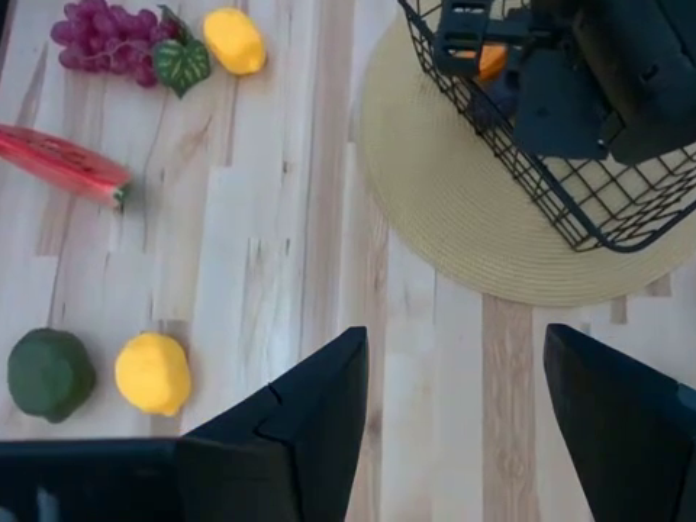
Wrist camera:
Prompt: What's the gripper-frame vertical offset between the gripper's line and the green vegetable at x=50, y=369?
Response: Go 15.0 cm down.

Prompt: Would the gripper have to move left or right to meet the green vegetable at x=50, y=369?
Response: Going by the photo, left.

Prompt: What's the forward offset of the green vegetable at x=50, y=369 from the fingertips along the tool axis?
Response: The green vegetable at x=50, y=369: 22.5 cm.

